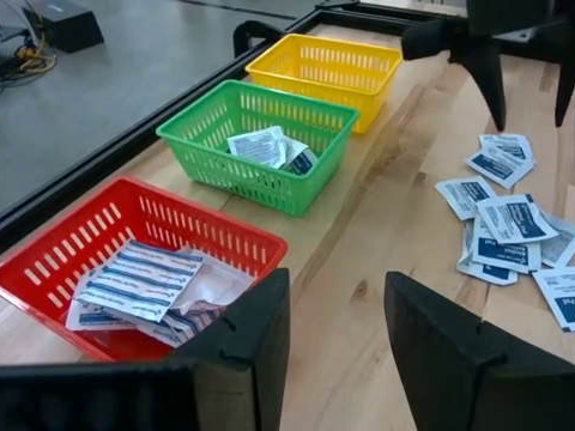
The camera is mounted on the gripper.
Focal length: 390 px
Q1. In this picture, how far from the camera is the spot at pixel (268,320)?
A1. 7 cm or so.

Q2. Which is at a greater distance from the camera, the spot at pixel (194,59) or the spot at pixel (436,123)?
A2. Looks like the spot at pixel (194,59).

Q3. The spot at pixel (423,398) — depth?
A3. About 8 cm.

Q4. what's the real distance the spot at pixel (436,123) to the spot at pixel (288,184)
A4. About 23 cm apart.

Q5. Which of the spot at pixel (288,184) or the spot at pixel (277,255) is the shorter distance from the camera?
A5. I'd say the spot at pixel (277,255).

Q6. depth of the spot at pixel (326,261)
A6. Close to 30 cm.

